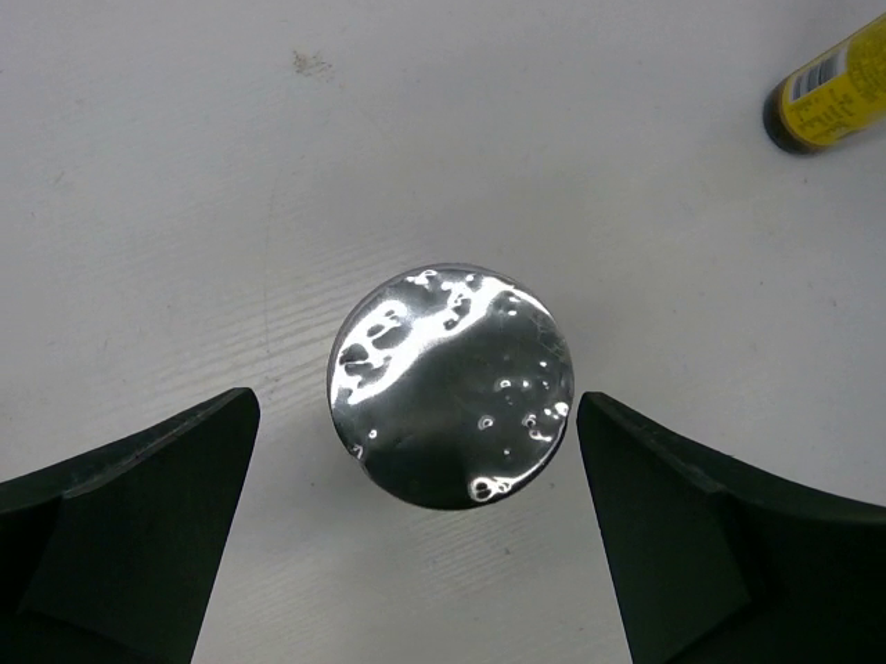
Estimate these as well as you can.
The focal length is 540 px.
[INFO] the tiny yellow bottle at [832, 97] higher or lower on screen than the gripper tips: higher
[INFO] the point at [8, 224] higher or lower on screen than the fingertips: higher
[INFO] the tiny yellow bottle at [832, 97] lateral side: right
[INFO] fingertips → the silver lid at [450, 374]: 3cm
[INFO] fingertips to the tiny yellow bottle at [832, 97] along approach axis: 16cm
